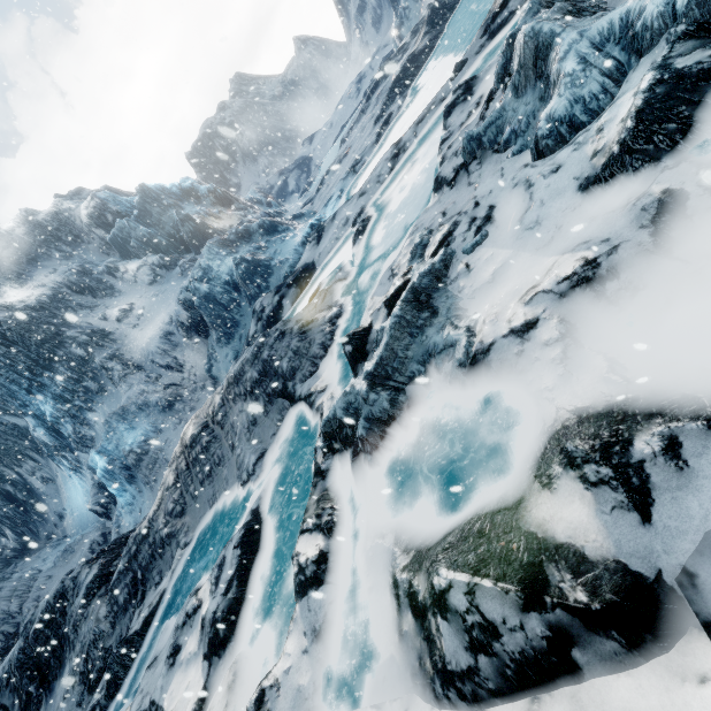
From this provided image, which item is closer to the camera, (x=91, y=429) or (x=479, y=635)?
(x=479, y=635)

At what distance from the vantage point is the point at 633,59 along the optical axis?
16.2 ft

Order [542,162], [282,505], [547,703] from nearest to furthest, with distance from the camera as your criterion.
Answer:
[547,703] → [542,162] → [282,505]

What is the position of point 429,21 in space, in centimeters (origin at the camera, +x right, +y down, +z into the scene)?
(490, -2204, 2432)

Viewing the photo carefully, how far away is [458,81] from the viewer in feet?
42.8

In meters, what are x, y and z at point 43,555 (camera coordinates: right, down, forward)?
(-26.33, 16.84, 31.17)

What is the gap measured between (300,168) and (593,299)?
7218 centimetres

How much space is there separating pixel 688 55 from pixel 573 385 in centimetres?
413

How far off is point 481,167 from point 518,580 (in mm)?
7344

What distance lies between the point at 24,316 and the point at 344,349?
118ft

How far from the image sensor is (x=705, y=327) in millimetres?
3054

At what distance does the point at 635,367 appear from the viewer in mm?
3276

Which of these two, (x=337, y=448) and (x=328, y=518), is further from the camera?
(x=337, y=448)

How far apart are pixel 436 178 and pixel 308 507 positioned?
26.1 feet

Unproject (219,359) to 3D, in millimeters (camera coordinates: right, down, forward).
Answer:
(-8890, 264, 24090)

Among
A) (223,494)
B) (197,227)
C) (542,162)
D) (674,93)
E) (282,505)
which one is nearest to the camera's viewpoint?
(674,93)

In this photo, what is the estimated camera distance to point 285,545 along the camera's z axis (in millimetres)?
7009

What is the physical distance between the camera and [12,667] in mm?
14229

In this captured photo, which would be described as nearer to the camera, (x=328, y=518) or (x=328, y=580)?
(x=328, y=580)

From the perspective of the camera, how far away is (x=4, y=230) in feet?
133

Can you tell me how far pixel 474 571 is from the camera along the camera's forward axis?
2.87 metres

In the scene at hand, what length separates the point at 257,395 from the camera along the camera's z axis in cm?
1085

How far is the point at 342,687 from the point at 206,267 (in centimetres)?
2478
